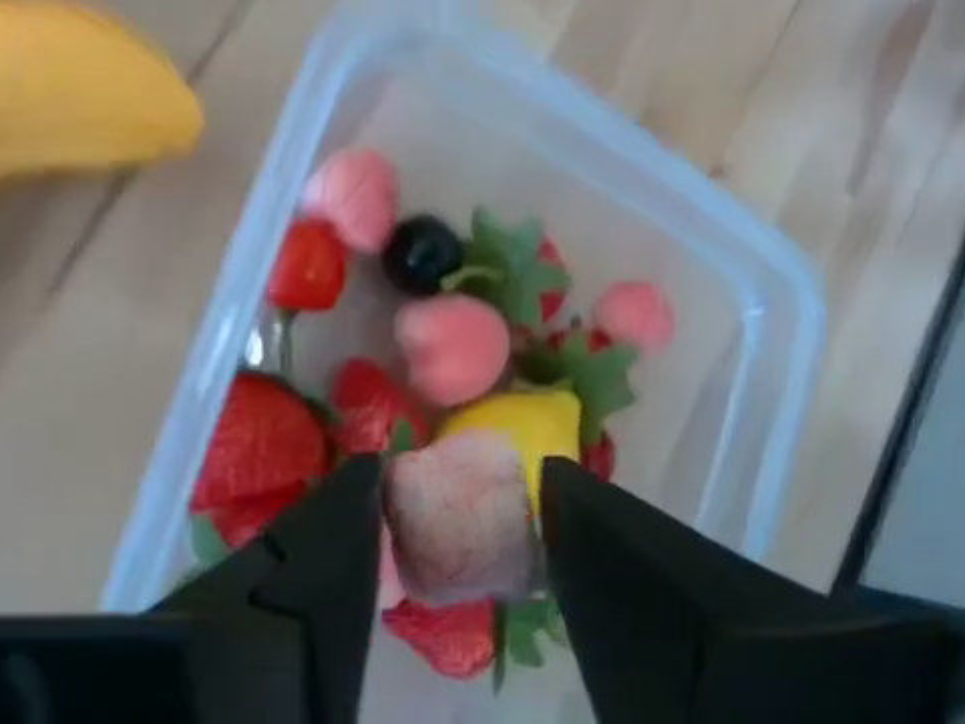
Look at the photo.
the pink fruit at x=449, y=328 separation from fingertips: 80 millimetres.
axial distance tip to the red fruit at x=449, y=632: 57 millimetres.
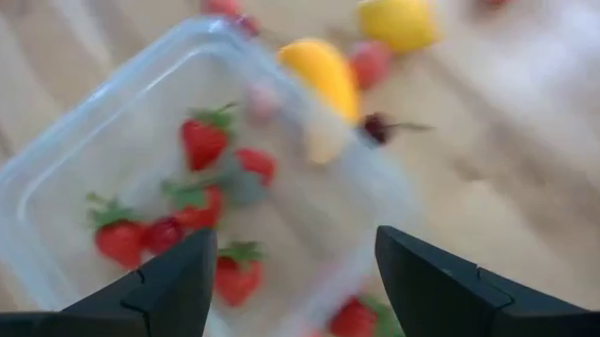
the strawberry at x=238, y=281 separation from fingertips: 103 millimetres.
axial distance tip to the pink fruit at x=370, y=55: 160 millimetres.
